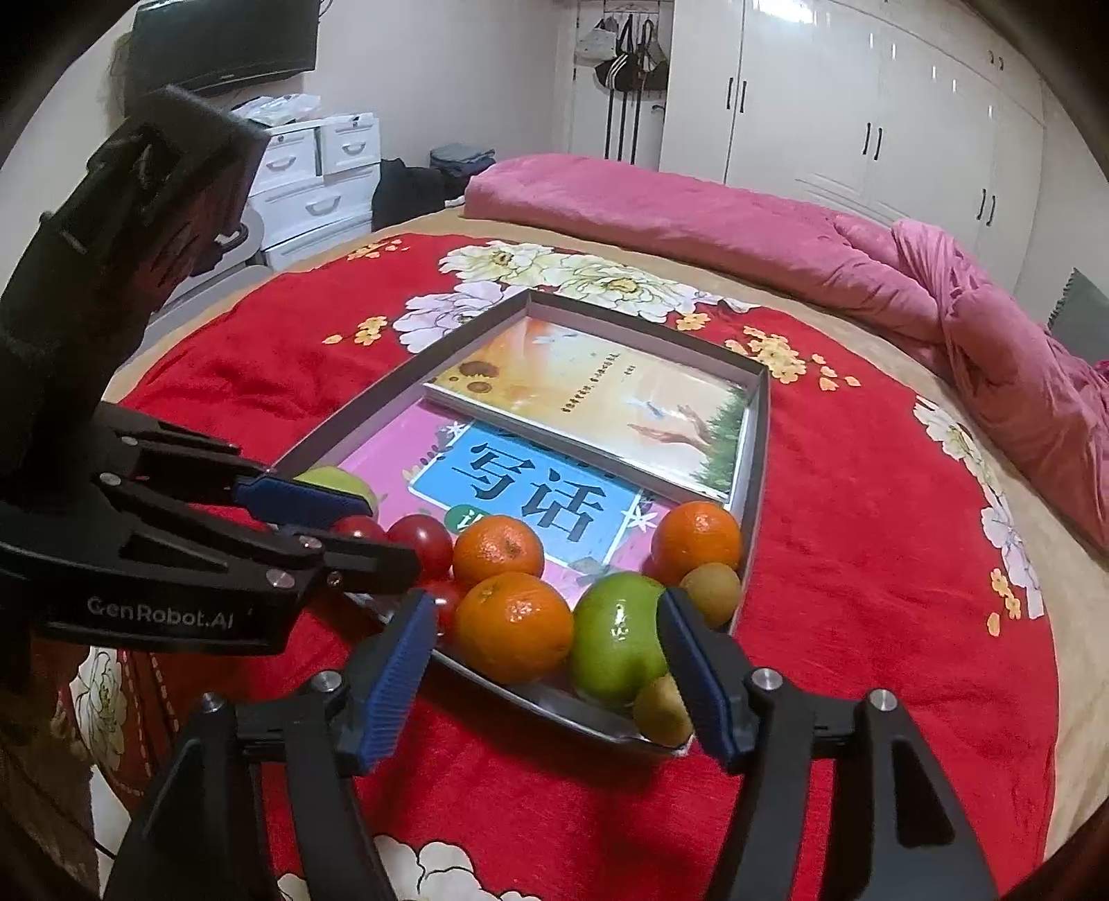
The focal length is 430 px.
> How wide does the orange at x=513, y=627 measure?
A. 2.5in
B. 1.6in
B
